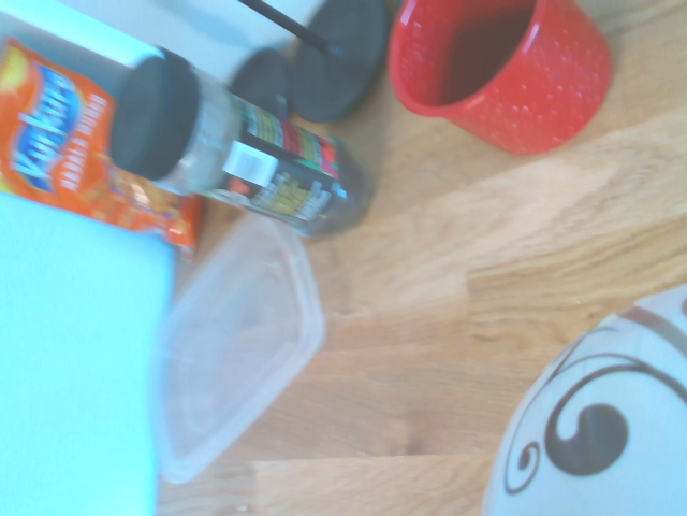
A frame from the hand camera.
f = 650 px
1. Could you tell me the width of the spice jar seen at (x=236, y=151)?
Approximately 61 mm
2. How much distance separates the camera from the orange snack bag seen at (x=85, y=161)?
Approximately 590 mm
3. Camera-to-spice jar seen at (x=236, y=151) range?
Approximately 378 mm
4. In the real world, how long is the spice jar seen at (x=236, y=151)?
Approximately 171 mm
